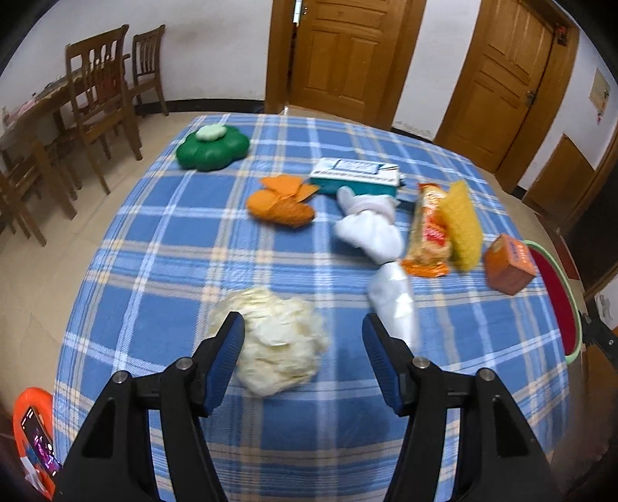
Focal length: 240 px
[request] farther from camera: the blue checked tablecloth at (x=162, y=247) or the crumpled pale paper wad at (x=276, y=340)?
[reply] The blue checked tablecloth.
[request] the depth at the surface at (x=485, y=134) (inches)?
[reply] 57.4 inches.
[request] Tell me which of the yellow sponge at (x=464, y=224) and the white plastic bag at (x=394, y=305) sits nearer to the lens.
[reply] The white plastic bag.
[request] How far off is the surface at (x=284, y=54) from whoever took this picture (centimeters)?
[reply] 130.2 centimeters.
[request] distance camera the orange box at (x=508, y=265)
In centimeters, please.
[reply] 16.8 centimeters.
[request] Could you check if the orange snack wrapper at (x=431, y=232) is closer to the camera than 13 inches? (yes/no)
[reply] Yes.
